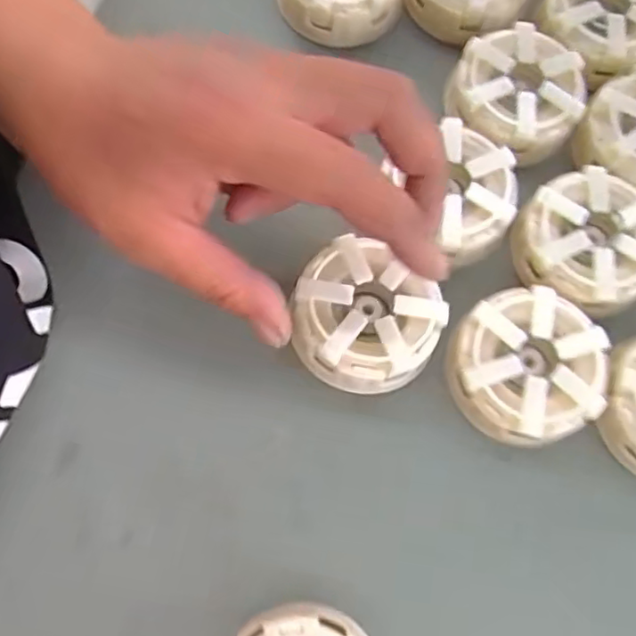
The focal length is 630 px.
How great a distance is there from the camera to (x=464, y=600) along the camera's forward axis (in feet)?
0.872

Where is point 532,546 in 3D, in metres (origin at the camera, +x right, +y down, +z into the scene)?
(0.090, 0.096, 0.265)

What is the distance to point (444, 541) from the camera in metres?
0.268

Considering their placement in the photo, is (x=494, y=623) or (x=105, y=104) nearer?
(x=105, y=104)

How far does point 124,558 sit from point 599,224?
0.237m

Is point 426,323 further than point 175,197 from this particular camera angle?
Yes

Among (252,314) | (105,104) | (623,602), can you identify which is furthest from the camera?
(623,602)

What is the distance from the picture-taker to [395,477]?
0.879ft

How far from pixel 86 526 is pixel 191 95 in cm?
17.1

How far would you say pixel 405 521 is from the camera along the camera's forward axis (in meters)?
0.267

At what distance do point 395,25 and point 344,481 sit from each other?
0.745 ft

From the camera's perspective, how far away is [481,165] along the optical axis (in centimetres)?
26.9

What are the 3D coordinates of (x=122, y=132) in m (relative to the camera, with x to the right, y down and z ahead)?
(-0.061, -0.058, 0.197)

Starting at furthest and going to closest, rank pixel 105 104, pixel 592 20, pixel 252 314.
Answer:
pixel 592 20 → pixel 252 314 → pixel 105 104

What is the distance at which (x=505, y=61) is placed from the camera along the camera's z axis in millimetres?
279

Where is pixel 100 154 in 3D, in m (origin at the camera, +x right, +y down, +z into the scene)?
(-0.069, -0.052, 0.202)

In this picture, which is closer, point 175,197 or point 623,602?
point 175,197

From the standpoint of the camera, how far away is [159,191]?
8.13 inches

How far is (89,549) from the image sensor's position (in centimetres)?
25.3

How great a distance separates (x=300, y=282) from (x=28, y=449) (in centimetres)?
13.0

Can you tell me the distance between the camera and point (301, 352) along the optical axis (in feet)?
0.855

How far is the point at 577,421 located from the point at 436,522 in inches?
2.88

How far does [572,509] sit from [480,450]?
0.148 feet
